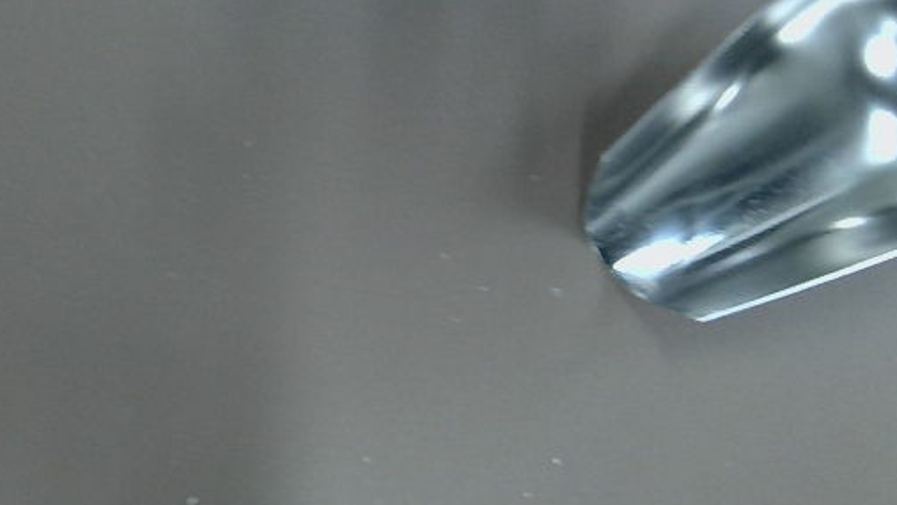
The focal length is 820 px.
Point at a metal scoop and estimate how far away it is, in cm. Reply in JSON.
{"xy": [779, 176], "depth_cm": 28.3}
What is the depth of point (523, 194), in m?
0.302
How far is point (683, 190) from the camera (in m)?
0.286
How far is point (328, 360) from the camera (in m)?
0.300
